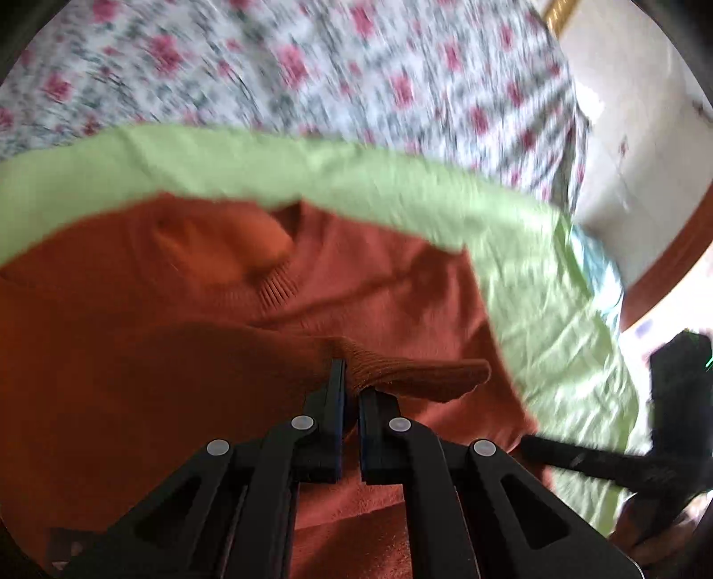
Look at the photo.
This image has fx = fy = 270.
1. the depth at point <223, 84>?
Roughly 0.214 metres.
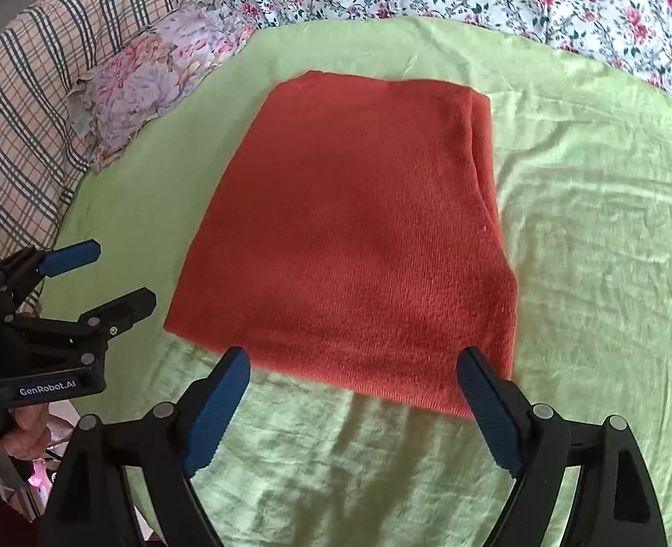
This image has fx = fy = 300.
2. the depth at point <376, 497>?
Roughly 0.137 metres.
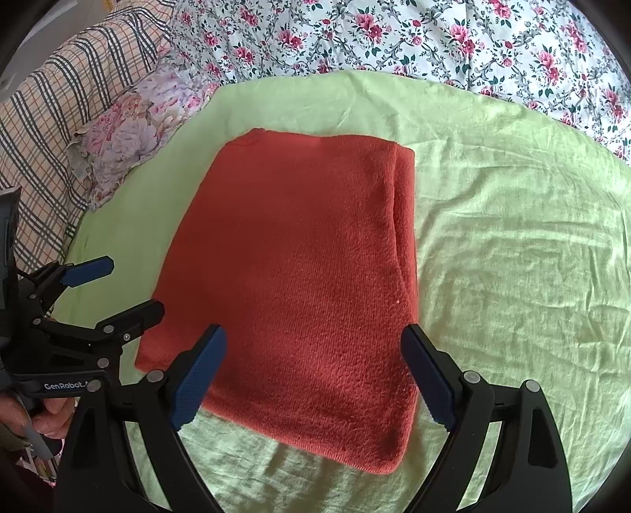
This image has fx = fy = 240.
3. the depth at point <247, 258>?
Roughly 0.186 metres.
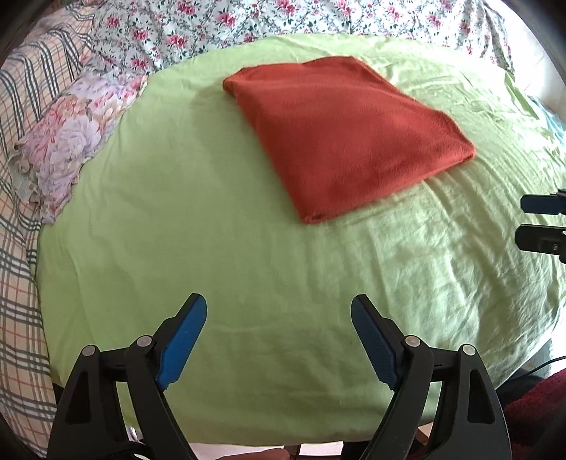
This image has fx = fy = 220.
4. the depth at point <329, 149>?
Roughly 0.192 metres.
